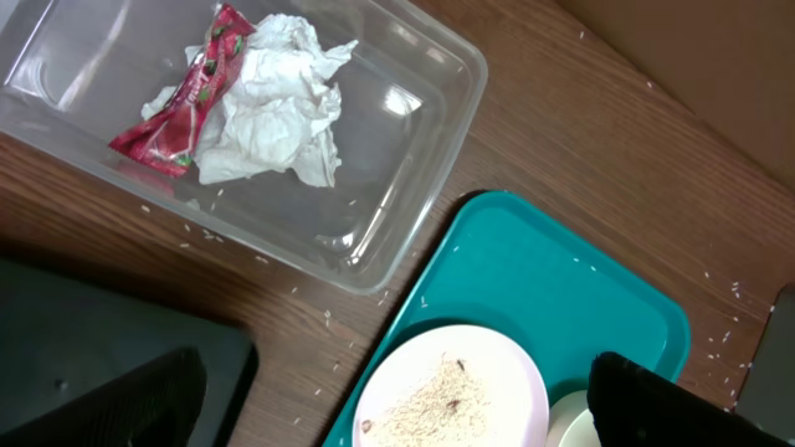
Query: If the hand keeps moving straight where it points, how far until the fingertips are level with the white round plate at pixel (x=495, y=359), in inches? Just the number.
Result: 8.5
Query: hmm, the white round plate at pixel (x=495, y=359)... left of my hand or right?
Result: right
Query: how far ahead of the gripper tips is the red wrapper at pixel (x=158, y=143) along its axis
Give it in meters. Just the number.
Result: 0.218
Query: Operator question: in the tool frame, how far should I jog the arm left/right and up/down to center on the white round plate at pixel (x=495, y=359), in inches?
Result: right 3.6, down 8.3
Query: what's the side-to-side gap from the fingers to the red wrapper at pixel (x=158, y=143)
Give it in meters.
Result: left 0.176
